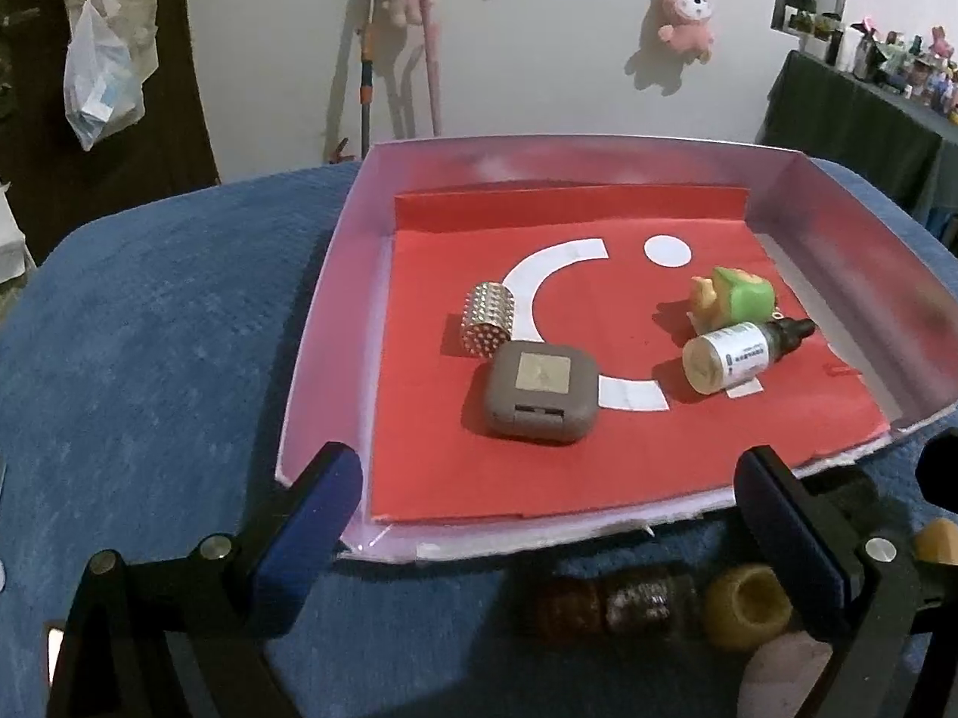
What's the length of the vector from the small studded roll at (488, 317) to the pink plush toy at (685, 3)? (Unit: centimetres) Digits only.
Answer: 122.5
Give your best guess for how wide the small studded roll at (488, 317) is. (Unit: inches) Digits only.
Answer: 1.0
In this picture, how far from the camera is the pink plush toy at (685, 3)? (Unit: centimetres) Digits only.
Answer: 101.1
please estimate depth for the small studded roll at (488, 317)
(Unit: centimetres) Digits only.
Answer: 22.4
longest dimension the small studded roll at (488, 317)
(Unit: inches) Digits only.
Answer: 1.5
